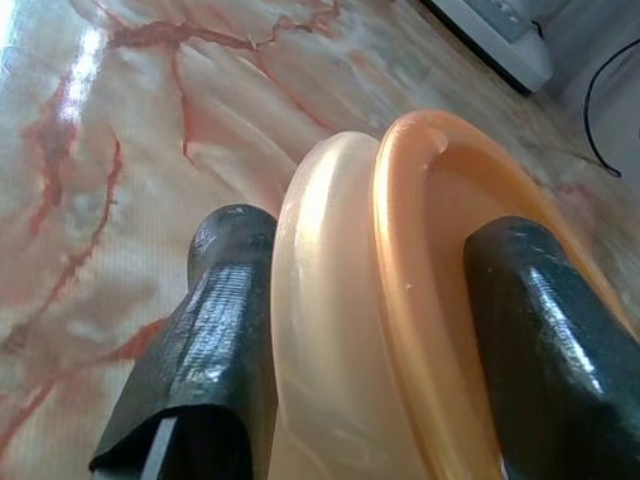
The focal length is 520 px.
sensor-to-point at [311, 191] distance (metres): 0.081
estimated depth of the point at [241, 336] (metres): 0.065
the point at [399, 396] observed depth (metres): 0.064
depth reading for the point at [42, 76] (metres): 0.154
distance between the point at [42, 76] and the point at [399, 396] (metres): 0.148
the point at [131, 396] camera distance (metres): 0.063
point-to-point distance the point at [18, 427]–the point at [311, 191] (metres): 0.069
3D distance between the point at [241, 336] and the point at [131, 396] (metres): 0.015
